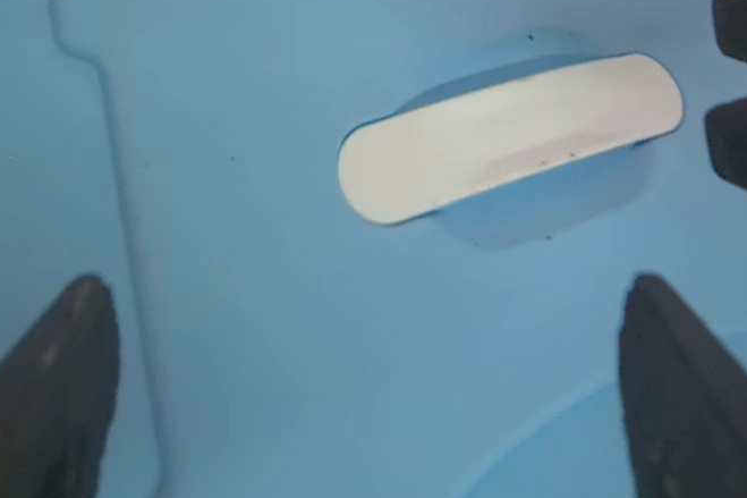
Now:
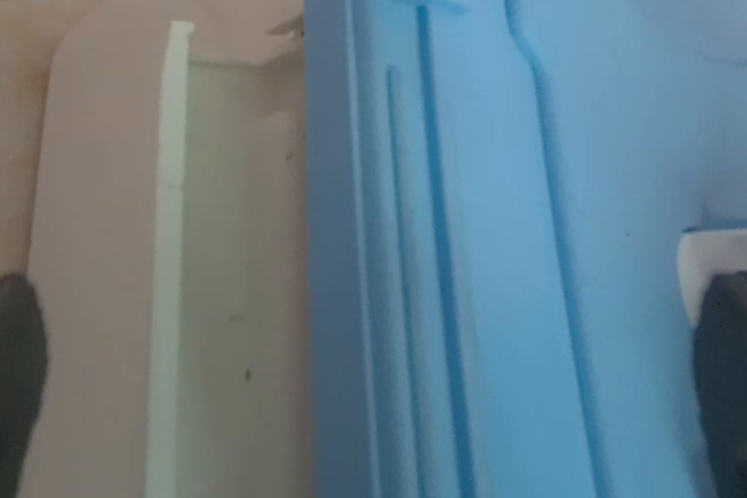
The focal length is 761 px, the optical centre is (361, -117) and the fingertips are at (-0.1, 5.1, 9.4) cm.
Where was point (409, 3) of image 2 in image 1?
out of view
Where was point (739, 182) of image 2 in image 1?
[483, 50]
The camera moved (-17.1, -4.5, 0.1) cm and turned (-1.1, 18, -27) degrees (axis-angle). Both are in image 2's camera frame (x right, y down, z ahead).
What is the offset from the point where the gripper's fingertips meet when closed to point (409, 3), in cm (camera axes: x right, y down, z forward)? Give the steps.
Match in image 1: out of view, so can't triangulate
Estimated depth ≈ 13.5 cm
Right of the camera = (x - centre x) * depth / focal length = (409 - 361) * 13.5 / 761 = 0.9 cm
Down from the camera = (y - centre y) * depth / focal length = (3 - (-117)) * 13.5 / 761 = 2.1 cm
Offset = (right, down, depth) - fingertips = (0.9, 2.1, 13.5) - (-0.1, 5.1, 9.4) = (1.0, -3.0, 4.1) cm
Would closing now pinch that exact spot? no
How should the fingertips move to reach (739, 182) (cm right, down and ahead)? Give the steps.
Match in image 1: (483, 50)
Lens distortion: small
Corrected for the turn = (483, 50) rotated by (1.1, -18, 27) degrees = (163, 19)
Parallax in x = 163 - 739 = -576 px
Pixels from centre = 163 - 361 = -198 px
Depth = (focal length * move right - pixels from centre * move ahead) / parallax = (761 * (-17.1) - (-198) * 0.1) / (-576) = (-13013.1 - (-19.8)) / (-576) = -12993.3 / (-576) = 22.6 cm
Right of the camera ≈ 11.3 cm
Down from the camera ≈ 8.3 cm
Offset = (right, down, depth) - fingertips = (11.3, 8.3, 22.6) - (-0.1, 5.1, 9.4) = (11.4, 3.2, 13.2) cm
Would closing now pinch that exact spot? no
